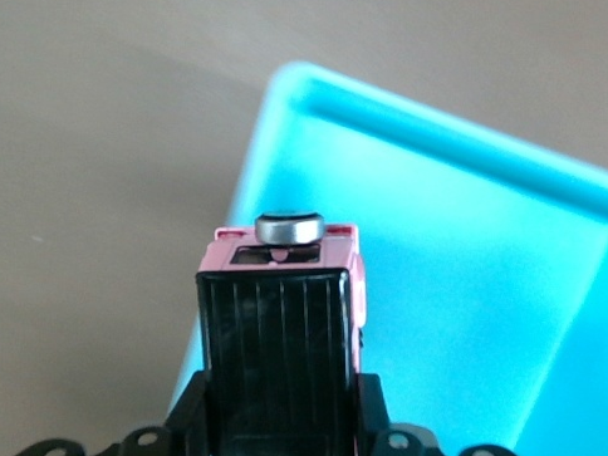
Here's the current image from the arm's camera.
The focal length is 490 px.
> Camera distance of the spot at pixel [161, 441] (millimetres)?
Approximately 117 mm.
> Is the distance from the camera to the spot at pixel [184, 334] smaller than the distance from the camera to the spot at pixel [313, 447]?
nope
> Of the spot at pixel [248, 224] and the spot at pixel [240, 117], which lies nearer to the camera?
The spot at pixel [248, 224] is closer to the camera.
